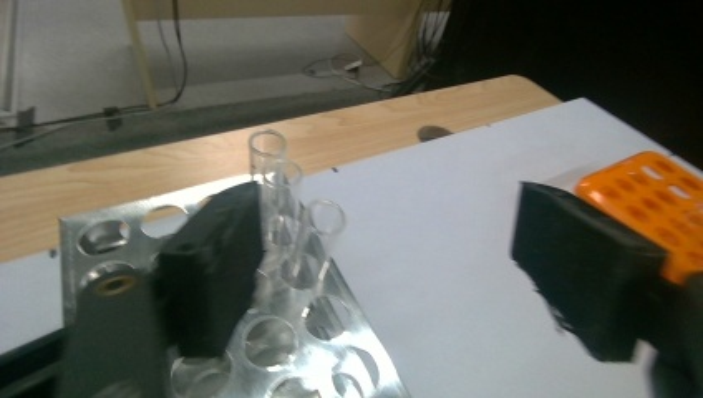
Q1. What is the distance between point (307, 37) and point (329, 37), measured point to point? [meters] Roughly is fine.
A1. About 0.13 meters, straight-line.

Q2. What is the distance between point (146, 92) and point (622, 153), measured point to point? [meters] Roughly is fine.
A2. About 1.52 meters, straight-line.

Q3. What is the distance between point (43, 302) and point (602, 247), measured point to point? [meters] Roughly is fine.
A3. About 0.26 meters, straight-line.

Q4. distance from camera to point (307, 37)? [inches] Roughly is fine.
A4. Point (307, 37) sits about 82 inches away.

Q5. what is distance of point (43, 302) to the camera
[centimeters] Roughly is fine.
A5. It's 20 centimeters away.

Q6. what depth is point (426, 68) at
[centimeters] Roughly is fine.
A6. I'd say 143 centimeters.

